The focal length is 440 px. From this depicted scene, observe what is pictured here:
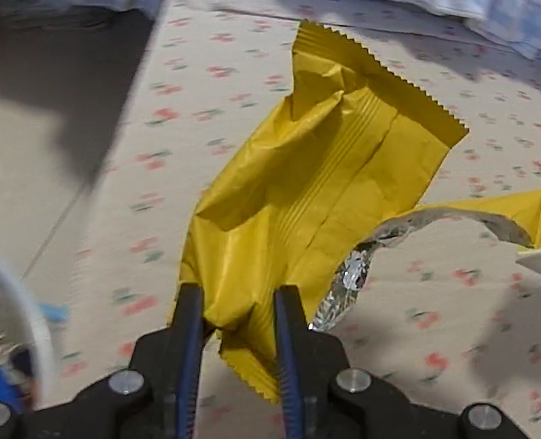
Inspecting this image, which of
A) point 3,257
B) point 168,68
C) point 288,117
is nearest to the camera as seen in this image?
point 288,117

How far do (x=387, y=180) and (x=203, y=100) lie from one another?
17.8cm

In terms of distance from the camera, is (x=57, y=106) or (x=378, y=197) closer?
(x=378, y=197)

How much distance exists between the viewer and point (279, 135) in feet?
0.435

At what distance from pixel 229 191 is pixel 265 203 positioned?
1.2 centimetres

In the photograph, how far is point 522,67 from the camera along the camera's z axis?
40.7 centimetres

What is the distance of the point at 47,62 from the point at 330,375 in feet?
2.808

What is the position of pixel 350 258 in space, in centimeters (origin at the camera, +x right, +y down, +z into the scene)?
(2.6, 1.3, 14.3)

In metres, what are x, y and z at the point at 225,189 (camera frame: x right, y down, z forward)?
(-0.013, -0.009, 0.127)

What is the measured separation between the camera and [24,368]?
0.844ft

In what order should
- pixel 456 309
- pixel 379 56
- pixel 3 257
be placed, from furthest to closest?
pixel 3 257
pixel 379 56
pixel 456 309

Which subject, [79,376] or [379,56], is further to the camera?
[379,56]

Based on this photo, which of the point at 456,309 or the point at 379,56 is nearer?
the point at 456,309

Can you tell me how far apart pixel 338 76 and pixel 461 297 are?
16.4 cm

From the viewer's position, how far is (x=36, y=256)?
0.524 metres

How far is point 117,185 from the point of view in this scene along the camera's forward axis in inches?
9.32

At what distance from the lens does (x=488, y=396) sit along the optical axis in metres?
0.203

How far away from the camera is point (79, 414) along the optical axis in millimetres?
67

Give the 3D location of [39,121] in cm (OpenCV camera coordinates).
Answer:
(-38.9, -16.3, 65.2)

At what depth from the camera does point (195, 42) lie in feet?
1.063

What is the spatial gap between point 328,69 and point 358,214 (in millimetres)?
48

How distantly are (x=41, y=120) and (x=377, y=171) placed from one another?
2.221ft

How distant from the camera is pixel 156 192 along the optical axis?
239 millimetres
